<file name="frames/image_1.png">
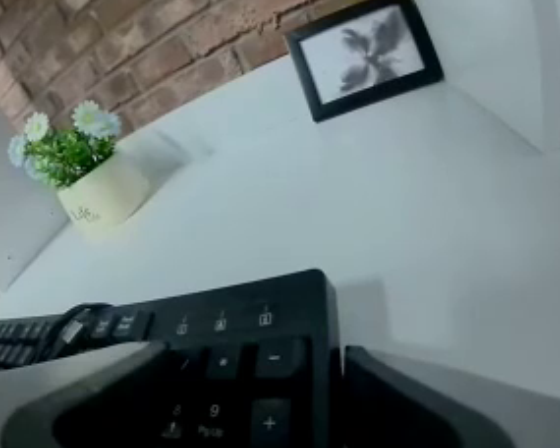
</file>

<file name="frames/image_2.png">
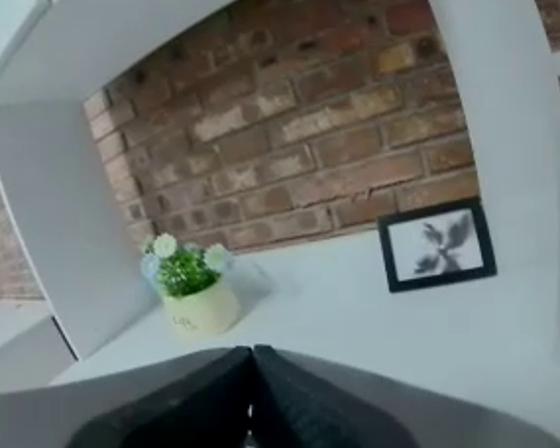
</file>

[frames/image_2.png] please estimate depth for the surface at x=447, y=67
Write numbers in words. forty centimetres
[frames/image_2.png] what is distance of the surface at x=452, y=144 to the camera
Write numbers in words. forty-four centimetres
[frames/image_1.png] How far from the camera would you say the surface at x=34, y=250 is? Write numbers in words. forty-five centimetres
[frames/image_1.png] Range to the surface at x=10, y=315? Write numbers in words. thirty centimetres
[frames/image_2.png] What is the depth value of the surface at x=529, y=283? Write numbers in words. thirty-one centimetres
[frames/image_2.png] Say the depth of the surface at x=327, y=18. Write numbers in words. forty-three centimetres
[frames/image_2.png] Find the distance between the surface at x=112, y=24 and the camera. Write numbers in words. thirty-three centimetres
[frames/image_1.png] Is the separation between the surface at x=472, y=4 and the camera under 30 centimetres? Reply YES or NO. YES
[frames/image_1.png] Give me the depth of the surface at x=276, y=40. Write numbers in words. thirty-eight centimetres
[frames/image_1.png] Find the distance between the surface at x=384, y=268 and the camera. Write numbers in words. sixteen centimetres
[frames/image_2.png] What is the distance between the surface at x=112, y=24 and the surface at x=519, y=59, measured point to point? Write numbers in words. forty-eight centimetres
